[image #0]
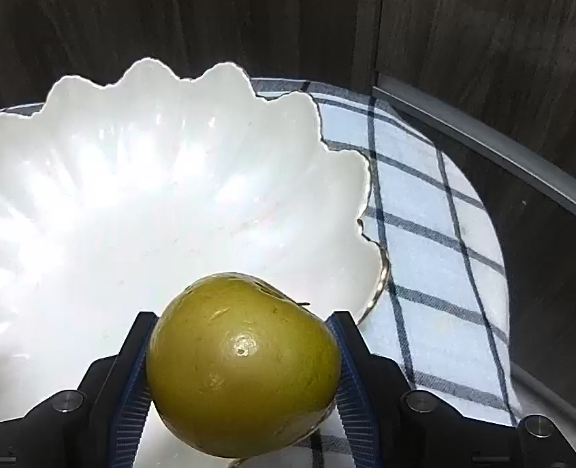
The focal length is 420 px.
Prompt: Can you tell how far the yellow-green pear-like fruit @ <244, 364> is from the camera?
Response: Around 0.085 metres.

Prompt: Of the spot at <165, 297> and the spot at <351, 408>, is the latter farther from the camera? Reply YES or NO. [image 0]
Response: NO.

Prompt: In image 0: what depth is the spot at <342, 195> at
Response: Around 0.216 metres.

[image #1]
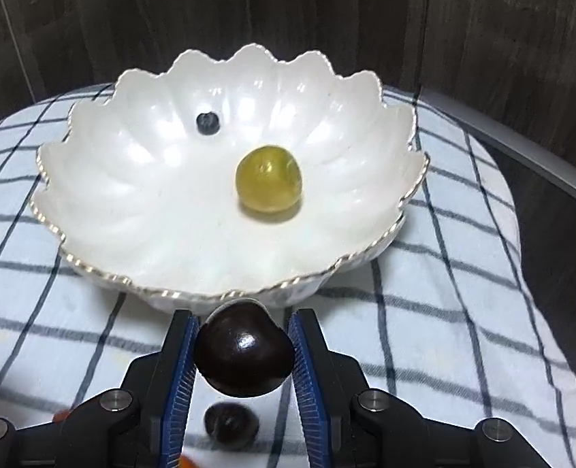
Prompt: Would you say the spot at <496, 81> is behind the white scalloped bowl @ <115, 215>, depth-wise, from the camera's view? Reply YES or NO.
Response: YES.

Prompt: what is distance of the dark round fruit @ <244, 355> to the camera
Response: Around 0.108 metres.

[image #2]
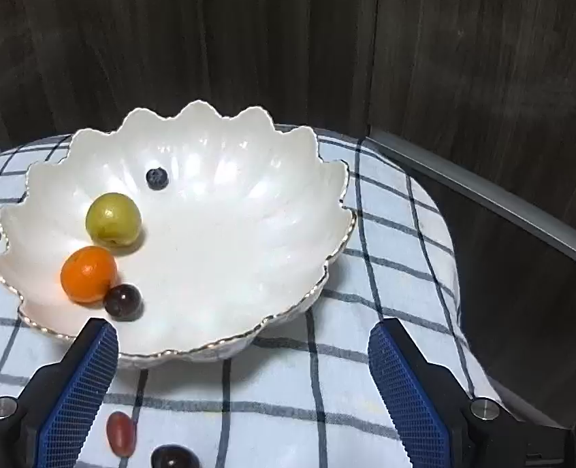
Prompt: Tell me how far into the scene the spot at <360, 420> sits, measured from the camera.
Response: Around 0.246 metres.

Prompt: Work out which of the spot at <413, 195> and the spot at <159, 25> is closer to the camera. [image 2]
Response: The spot at <413, 195>.

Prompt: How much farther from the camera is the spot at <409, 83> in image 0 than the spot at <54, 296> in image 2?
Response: 0.158 metres.

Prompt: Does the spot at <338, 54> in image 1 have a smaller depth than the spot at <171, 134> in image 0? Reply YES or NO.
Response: NO.

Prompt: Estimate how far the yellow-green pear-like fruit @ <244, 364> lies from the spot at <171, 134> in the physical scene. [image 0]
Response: Around 0.232 metres.

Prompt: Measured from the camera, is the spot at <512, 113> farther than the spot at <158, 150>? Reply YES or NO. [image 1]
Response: YES.

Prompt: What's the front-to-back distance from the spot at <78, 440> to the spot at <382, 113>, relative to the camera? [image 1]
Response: Around 0.263 metres.

